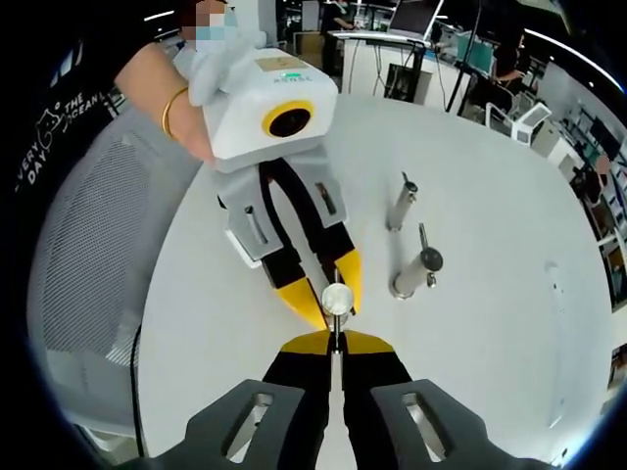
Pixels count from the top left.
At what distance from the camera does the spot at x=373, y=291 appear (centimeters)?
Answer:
Estimated at 18.5 cm.
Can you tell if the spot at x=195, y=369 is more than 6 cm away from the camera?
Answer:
yes
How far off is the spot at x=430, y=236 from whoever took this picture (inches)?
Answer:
Close to 8.5 in.
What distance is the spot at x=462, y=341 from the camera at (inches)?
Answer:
6.1 in.
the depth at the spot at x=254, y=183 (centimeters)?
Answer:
Close to 12.4 cm.
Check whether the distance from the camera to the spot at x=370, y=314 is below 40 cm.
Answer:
yes
